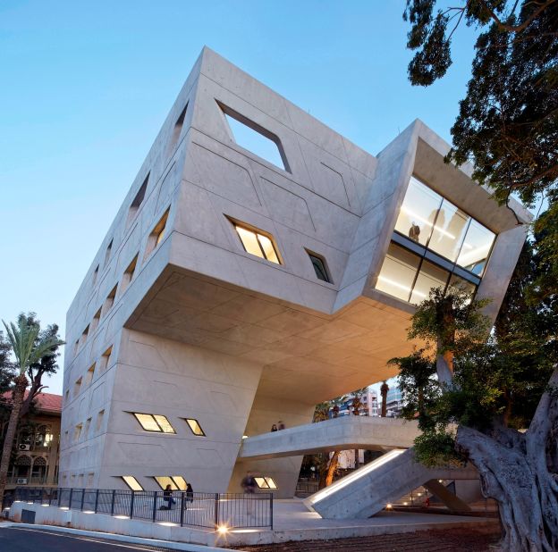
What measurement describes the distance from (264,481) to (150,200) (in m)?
19.3

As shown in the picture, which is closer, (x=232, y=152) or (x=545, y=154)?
(x=545, y=154)

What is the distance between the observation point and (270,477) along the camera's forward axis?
29984mm

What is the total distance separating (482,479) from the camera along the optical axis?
11.9 m

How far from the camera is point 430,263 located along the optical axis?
22078 mm

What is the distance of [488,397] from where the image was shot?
12.5 meters

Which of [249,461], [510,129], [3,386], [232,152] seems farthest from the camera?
[3,386]

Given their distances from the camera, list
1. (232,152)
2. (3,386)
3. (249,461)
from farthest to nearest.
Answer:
(3,386)
(249,461)
(232,152)

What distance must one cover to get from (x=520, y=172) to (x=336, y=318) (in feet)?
32.7

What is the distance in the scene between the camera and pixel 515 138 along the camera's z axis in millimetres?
12555

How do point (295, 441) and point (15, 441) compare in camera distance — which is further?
point (15, 441)

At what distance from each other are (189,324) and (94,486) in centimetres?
799

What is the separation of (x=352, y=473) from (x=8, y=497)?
24892 mm

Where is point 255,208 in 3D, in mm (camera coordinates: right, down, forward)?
(-966, -2753, 18766)

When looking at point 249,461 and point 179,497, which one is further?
point 249,461

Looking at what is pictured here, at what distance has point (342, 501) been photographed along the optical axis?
15766mm

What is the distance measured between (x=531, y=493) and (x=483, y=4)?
11.2 meters

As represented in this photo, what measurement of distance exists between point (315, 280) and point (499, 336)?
7532 millimetres

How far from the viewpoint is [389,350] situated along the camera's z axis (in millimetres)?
25031

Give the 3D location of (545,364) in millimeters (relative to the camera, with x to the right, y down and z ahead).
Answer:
(7265, 2422, 12523)

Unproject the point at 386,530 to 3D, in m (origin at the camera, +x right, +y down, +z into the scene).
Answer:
(3.22, 7.59, 13.73)

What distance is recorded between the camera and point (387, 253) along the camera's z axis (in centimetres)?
2069

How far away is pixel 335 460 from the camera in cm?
3741
